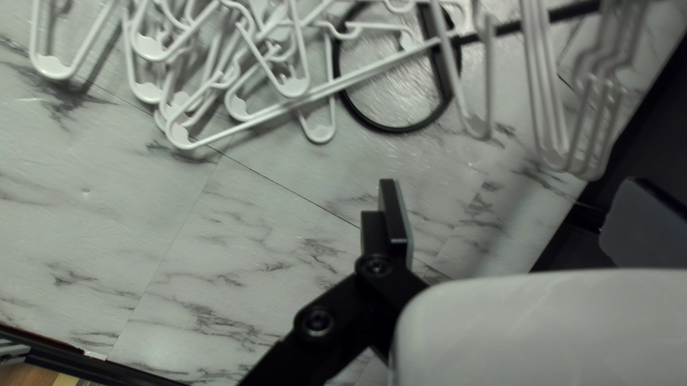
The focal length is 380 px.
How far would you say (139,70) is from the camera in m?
0.386

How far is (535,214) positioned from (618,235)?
49.6cm

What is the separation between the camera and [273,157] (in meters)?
0.455

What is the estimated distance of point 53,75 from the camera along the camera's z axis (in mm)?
366

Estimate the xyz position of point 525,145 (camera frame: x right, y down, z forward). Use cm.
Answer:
(26.3, -7.6, 55.6)

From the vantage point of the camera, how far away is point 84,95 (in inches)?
15.07

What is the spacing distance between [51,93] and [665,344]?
0.481 m

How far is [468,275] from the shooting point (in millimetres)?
590

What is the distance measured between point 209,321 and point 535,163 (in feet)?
1.683

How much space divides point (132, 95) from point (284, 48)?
0.168m

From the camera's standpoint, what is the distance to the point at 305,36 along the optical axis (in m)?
0.428

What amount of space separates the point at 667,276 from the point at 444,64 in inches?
17.76

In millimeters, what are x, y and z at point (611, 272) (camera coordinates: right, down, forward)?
(53, 15, 76)

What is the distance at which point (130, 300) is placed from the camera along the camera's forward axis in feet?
1.482

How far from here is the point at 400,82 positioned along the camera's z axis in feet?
1.561

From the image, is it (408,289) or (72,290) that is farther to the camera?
(72,290)

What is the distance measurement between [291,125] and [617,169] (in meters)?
0.521

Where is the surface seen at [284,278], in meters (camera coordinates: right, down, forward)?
(-0.080, 0.108, 0.502)

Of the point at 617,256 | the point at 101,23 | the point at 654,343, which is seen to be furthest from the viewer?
the point at 101,23

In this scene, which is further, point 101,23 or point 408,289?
point 101,23

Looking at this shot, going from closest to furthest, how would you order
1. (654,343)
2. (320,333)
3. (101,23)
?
(654,343) < (320,333) < (101,23)

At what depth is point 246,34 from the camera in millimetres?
393

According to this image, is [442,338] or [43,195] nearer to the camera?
[442,338]
